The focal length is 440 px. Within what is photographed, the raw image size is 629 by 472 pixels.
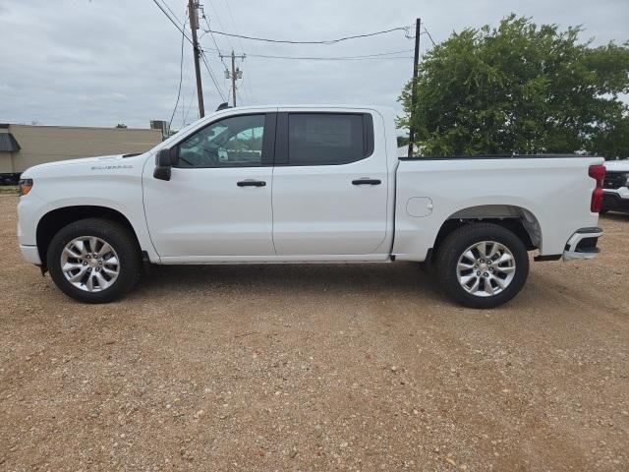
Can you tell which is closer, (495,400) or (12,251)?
(495,400)

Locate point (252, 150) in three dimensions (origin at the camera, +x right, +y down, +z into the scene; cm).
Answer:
(-60, -82, 426)

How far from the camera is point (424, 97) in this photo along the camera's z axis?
13531 mm

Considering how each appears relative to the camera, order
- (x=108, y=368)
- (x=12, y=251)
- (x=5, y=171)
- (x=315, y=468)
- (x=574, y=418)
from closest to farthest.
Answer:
1. (x=315, y=468)
2. (x=574, y=418)
3. (x=108, y=368)
4. (x=12, y=251)
5. (x=5, y=171)

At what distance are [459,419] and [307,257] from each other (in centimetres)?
216

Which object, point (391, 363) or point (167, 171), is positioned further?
point (167, 171)

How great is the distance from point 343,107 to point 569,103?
40.0 feet

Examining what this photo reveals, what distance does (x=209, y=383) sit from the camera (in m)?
2.96

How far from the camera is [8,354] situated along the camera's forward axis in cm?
332

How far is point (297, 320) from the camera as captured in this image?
13.2 feet

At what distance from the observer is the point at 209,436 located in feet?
7.97

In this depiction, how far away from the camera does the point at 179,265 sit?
5.71 metres

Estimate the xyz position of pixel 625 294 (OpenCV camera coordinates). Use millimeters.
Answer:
(3405, 640, 4844)

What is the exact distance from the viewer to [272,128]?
427 cm

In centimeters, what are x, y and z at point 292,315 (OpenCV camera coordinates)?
(-21, 74, 412)

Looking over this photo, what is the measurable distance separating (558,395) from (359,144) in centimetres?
264

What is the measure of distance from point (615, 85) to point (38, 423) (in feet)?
55.7

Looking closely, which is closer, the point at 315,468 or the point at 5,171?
the point at 315,468

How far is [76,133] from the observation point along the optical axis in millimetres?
25484

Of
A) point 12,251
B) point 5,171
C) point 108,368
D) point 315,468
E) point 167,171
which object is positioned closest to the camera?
point 315,468

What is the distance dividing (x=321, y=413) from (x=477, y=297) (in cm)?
228

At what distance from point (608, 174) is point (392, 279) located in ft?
23.3

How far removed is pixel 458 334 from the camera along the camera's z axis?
3.77 metres
